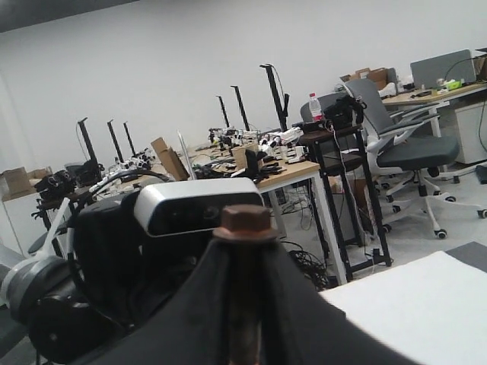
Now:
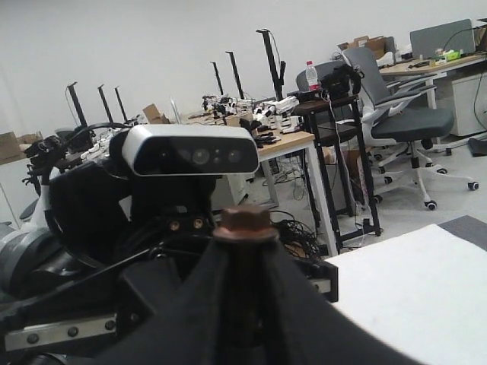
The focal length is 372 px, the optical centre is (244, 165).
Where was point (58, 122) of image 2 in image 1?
[67, 156]
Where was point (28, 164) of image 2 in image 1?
[38, 198]
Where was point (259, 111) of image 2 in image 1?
[264, 142]
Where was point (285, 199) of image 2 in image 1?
[293, 230]
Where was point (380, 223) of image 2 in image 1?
[389, 253]
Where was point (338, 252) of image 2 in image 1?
[347, 282]
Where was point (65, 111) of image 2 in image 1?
[75, 146]
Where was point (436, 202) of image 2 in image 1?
[446, 231]
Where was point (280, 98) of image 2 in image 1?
[284, 129]
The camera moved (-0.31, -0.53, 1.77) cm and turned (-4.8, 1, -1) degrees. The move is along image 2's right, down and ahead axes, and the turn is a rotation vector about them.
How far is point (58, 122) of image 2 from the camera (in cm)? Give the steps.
Match in image 1: (67, 156)
Lens distortion: small
Without the rotation = (67, 156) rotated by (4.8, -1, 1) degrees = (58, 121)
Parallax in y = 121 − 122 = -1 px, too small to triangulate
Depth ≈ 440.0 cm
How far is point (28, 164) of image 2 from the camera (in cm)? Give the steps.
Match in image 1: (38, 198)
Lens distortion: small
Without the rotation = (38, 198) rotated by (4.8, -1, 1) degrees = (30, 163)
Parallax in x = 30 − 28 = 2 px, too small to triangulate
Depth ≈ 251.1 cm
